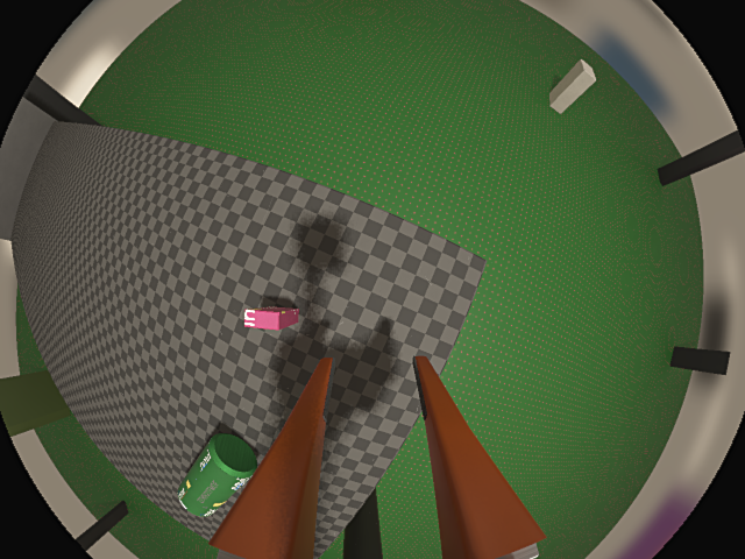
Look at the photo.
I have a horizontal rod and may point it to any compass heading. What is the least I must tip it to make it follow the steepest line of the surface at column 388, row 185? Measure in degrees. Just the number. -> 0
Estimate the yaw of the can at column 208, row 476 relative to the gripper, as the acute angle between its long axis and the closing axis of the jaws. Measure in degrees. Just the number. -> 50
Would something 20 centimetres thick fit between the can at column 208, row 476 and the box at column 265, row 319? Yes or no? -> No
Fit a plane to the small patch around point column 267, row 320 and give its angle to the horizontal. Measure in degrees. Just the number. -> 0
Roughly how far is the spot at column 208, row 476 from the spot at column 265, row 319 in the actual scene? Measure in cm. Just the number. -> 18
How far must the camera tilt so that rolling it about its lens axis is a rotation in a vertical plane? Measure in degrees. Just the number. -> 85
